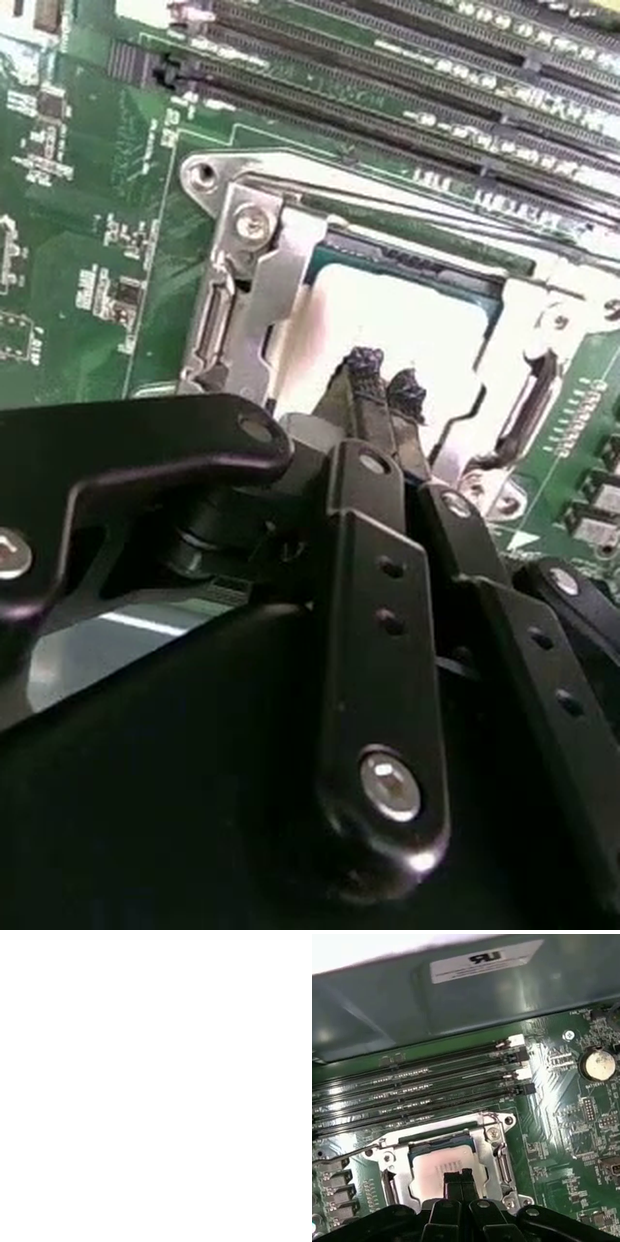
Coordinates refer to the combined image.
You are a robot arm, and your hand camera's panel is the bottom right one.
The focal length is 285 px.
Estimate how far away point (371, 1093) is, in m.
0.185
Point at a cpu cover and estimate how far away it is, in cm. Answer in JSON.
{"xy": [498, 1149], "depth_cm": 18.2}
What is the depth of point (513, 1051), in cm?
17.6
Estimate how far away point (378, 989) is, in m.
0.083
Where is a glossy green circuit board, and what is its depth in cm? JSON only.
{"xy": [587, 1128], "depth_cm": 18.9}
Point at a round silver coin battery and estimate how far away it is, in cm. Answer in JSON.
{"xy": [598, 1065], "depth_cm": 18.3}
